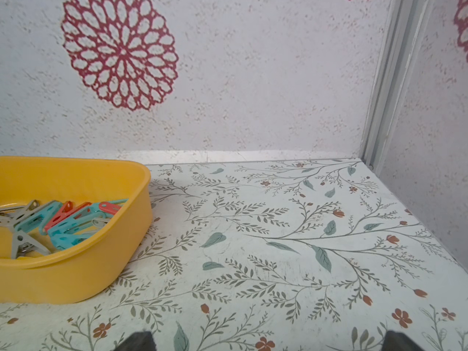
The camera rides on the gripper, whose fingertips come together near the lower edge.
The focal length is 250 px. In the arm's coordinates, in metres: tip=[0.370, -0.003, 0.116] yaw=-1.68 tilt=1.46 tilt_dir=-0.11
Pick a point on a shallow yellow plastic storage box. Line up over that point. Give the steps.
Shallow yellow plastic storage box: pixel (31, 282)
Where the gripper would land: below the image
Error right in the image: about -0.193 m
Error up in the image: about 0.085 m
Image right, in the arm's axes = (cos(yaw), sin(yaw)) = (cos(-1.68), sin(-1.68)) = (-0.109, -0.994)
Image up, in the arm's axes = (-sin(yaw), cos(yaw)) = (0.994, -0.109)
Move = error right * image right + error up * image up = -0.193 * (-0.109, -0.994) + 0.085 * (0.994, -0.109) = (0.106, 0.183) m
New position = tip + move = (0.370, -0.003) + (0.106, 0.183) = (0.476, 0.180) m
Length of the move = sqrt(0.106^2 + 0.183^2) = 0.211 m
Lined up before moving (within 0.02 m)? 0.211 >= 0.02, so no
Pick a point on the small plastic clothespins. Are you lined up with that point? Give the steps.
Small plastic clothespins: pixel (62, 223)
Where the gripper would land: below the image
Error right in the image: about -0.249 m
Error up in the image: about 0.188 m
Image right, in the arm's axes = (cos(yaw), sin(yaw)) = (cos(-1.68), sin(-1.68)) = (-0.109, -0.994)
Image up, in the arm's axes = (-sin(yaw), cos(yaw)) = (0.994, -0.109)
Move = error right * image right + error up * image up = -0.249 * (-0.109, -0.994) + 0.188 * (0.994, -0.109) = (0.214, 0.227) m
New position = tip + move = (0.370, -0.003) + (0.214, 0.227) = (0.584, 0.224) m
Length of the move = sqrt(0.214^2 + 0.227^2) = 0.312 m
Lined up (within 0.02 m)? 0.312 >= 0.02, so no
